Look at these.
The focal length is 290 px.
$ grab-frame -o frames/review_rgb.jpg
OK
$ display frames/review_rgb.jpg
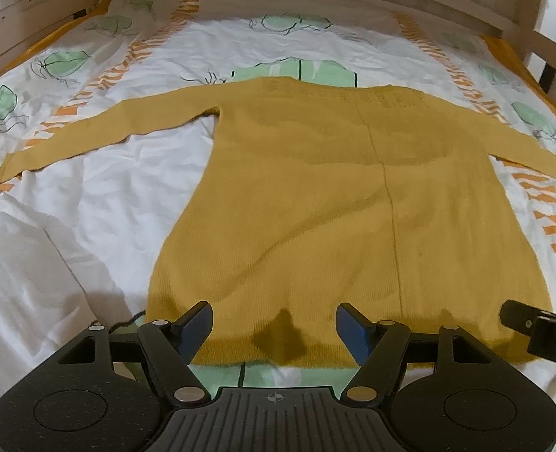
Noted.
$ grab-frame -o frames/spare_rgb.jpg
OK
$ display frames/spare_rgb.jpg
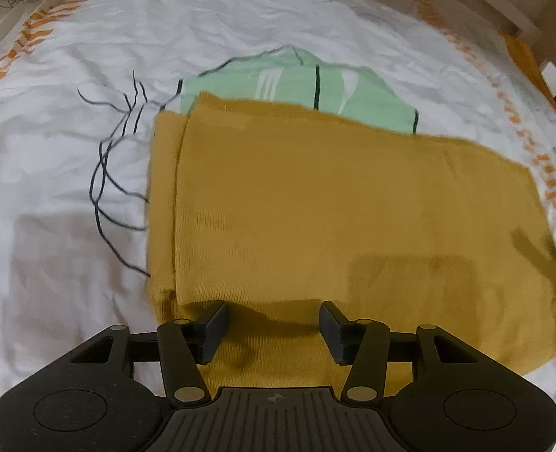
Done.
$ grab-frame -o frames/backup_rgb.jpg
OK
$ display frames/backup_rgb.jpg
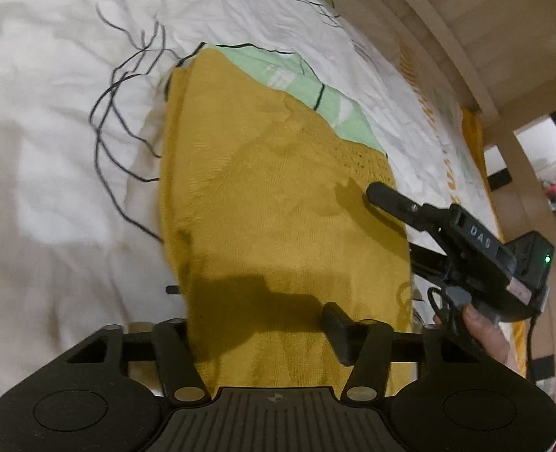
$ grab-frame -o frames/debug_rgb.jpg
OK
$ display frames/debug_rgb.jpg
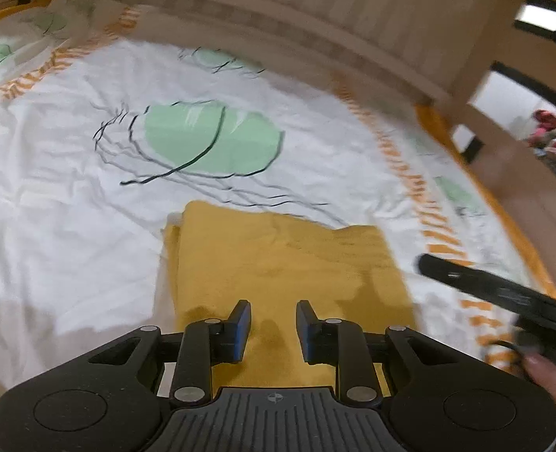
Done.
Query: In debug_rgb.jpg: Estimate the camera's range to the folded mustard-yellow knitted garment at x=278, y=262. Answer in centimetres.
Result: 23.3 centimetres
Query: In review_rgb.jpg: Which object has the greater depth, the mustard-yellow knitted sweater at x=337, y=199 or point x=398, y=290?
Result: the mustard-yellow knitted sweater at x=337, y=199
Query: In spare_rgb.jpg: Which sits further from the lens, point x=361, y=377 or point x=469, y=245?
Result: point x=469, y=245
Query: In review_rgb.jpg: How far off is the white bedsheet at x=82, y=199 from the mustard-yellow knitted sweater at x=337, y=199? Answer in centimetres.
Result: 28.7 centimetres
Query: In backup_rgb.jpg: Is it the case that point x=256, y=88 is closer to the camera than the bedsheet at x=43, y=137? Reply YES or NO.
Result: NO
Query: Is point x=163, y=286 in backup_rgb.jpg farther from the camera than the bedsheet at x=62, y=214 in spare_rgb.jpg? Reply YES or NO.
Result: NO
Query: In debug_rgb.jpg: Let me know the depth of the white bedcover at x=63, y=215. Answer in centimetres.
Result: 21.5 centimetres
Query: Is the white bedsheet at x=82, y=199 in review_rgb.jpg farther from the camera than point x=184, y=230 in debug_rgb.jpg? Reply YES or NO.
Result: YES
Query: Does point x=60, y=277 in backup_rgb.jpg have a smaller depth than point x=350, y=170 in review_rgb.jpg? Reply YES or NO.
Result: YES
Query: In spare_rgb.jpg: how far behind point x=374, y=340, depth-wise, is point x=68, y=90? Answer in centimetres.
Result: 12.2 centimetres
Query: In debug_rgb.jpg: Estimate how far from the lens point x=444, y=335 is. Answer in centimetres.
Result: 27.8 centimetres
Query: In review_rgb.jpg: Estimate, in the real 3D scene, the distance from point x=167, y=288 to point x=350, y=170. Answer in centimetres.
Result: 21.9 centimetres
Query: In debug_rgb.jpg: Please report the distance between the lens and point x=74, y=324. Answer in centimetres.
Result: 15.6 centimetres
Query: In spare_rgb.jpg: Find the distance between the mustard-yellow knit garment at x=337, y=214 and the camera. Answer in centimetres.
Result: 18.5 centimetres
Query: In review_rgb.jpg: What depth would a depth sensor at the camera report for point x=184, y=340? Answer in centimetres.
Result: 10.1 centimetres
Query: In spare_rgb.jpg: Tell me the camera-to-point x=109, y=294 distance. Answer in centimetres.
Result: 13.7 centimetres
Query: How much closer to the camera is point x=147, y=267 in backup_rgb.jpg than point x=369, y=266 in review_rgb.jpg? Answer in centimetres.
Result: 10.2 centimetres
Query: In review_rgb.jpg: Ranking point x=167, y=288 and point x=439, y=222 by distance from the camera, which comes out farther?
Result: point x=439, y=222
